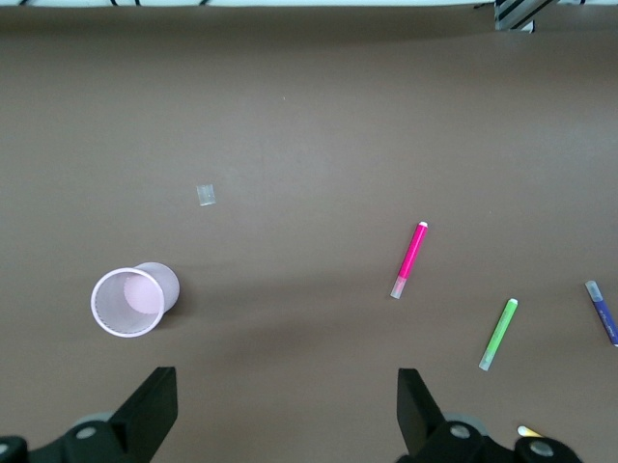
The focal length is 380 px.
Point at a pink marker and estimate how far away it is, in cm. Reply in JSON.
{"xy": [407, 258], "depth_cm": 60.7}
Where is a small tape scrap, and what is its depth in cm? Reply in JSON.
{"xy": [205, 193], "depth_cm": 56.9}
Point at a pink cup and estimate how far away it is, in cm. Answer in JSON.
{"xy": [130, 302], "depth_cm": 55.5}
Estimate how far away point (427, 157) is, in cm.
60.7
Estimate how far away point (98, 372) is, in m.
0.565
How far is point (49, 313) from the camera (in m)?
0.552
